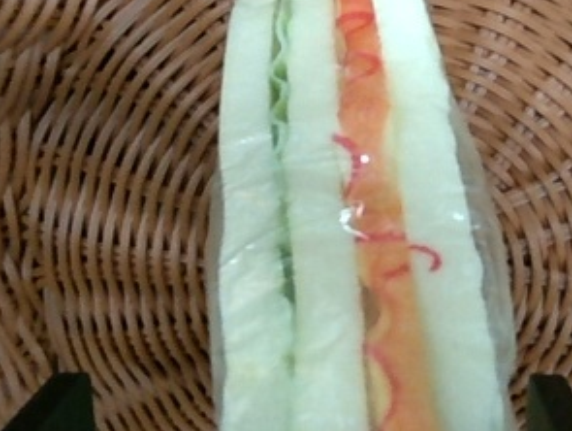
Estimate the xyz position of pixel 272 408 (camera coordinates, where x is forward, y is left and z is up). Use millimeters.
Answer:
(130, 2, -32)

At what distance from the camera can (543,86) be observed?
0.660 ft

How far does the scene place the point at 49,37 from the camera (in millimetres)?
210

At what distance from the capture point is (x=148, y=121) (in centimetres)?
22.0

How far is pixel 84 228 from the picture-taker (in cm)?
23.0

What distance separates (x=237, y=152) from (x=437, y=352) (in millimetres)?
56

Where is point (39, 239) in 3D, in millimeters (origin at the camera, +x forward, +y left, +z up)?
(234, 72, -7)

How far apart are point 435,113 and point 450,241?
0.03 m

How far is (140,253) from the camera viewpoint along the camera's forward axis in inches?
9.01

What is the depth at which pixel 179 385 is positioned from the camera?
237 mm

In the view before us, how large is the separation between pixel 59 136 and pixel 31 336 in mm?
62

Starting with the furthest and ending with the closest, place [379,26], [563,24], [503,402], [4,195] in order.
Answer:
[4,195], [563,24], [379,26], [503,402]

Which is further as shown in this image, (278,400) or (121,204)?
(121,204)

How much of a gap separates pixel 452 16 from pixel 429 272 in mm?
96

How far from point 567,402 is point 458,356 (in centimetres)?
2.4

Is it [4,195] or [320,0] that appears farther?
[4,195]

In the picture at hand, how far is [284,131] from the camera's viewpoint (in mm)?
150

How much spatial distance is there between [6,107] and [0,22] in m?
0.03

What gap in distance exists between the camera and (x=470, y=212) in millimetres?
137

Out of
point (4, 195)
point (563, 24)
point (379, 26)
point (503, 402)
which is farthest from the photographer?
point (4, 195)

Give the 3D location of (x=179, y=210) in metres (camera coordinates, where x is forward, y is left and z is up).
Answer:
(0.225, 0.030, 0.002)

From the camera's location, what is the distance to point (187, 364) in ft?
0.77

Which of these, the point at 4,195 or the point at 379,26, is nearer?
the point at 379,26
